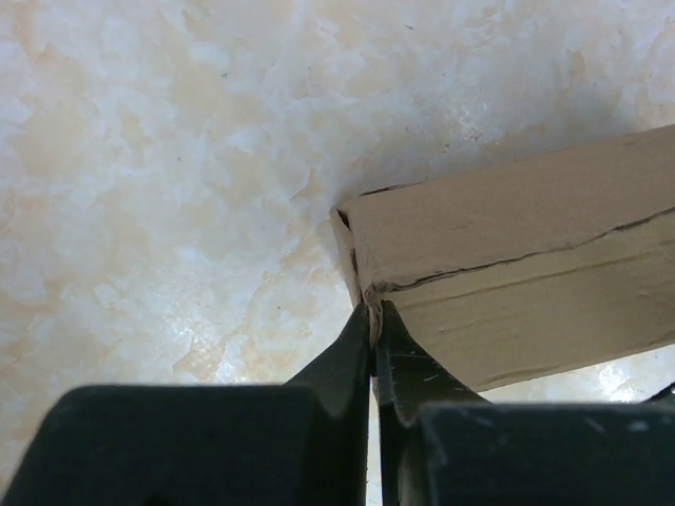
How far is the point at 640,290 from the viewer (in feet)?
0.512

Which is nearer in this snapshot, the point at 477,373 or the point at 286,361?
the point at 477,373

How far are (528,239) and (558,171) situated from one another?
40 mm

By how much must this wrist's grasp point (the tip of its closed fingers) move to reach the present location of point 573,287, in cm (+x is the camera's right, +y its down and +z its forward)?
(7.1, -0.7, 0.6)

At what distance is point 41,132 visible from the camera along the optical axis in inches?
12.28

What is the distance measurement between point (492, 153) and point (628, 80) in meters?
0.118

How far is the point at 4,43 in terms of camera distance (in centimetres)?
30.2

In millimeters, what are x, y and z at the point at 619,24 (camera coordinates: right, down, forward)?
(206, -167, 314)

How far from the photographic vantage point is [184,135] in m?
0.316

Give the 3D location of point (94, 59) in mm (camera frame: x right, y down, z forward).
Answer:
(-156, -125, 305)

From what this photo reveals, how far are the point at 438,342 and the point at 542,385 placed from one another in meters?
0.255

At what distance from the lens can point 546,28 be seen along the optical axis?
1.025 ft

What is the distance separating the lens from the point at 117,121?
313 mm

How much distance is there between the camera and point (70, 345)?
33.7 centimetres

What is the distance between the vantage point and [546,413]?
0.032 m

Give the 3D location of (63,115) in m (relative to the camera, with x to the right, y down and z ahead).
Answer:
(-0.178, -0.090, 0.311)

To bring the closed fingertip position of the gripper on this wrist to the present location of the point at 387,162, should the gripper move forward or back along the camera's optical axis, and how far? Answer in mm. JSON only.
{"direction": "forward", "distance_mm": 176}

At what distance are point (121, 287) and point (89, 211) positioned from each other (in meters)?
0.056

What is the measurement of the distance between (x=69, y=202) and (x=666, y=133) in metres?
0.346

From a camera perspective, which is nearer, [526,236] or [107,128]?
[526,236]

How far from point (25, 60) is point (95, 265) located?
0.136 metres

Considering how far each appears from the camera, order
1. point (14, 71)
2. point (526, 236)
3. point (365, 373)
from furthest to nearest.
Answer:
point (14, 71), point (526, 236), point (365, 373)

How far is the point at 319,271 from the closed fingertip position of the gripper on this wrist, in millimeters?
189

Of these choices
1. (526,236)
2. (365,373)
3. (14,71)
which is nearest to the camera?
(365,373)

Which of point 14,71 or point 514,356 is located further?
point 14,71

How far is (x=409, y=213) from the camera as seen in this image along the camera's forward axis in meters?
0.170

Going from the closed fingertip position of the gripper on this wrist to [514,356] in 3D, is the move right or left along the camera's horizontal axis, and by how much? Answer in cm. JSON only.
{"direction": "right", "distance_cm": 5.0}
